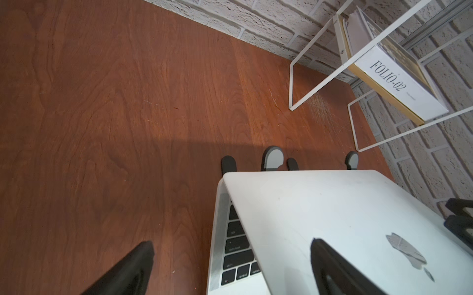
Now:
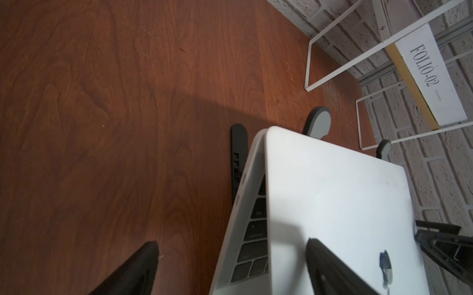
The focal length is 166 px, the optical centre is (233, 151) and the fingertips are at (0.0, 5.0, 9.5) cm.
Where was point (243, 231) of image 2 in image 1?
[223, 246]
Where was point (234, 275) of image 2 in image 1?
[223, 280]
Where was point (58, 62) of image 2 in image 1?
[93, 143]
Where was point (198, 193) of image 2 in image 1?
[198, 219]
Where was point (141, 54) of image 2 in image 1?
[146, 120]
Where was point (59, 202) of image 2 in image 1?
[102, 239]
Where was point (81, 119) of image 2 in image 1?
[110, 178]
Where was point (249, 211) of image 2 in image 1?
[225, 231]
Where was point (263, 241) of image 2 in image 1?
[242, 252]
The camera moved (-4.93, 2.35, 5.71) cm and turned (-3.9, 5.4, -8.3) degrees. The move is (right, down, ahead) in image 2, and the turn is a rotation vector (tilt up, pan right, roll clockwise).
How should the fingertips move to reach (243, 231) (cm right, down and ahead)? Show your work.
Same point in image 1: (223, 246)
Lens distortion: small
With the camera's turn undone = (223, 246) rotated by (3.9, -5.4, 8.3) degrees = (195, 229)
Disparity in x = 195 - 243 = -48 px
Pixels from centre = 195 - 233 = -38 px
Depth = (focal length · move right - pixels from centre · move ahead) / disparity = (166 · (-4.93) - (-38) · 5.71) / (-48) = (-818.38 - (-216.98)) / (-48) = -601.4 / (-48) = 12.5 cm
Right of the camera ≈ 0.8 cm
Down from the camera ≈ 5.6 cm
From the fingertips = (right, down, depth) - fingertips = (0.8, 5.6, 12.5) - (0.0, 5.0, 9.5) = (0.8, 0.6, 3.0) cm
Between the fingers? no
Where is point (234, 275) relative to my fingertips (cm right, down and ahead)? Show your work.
Same point in image 1: (223, 280)
Lens distortion: small
With the camera's turn undone = (223, 280) rotated by (3.9, -5.4, 8.3) degrees = (191, 261)
Disparity in x = 191 - 234 = -43 px
Pixels from centre = 191 - 233 = -42 px
Depth = (focal length · move right - pixels from centre · move ahead) / disparity = (166 · (-4.93) - (-42) · 5.71) / (-43) = (-818.38 - (-239.82)) / (-43) = -578.56 / (-43) = 13.5 cm
Right of the camera ≈ 0.2 cm
Down from the camera ≈ 9.5 cm
From the fingertips = (right, down, depth) - fingertips = (0.2, 9.5, 13.5) - (0.0, 5.0, 9.5) = (0.2, 4.5, 4.0) cm
Between the fingers? no
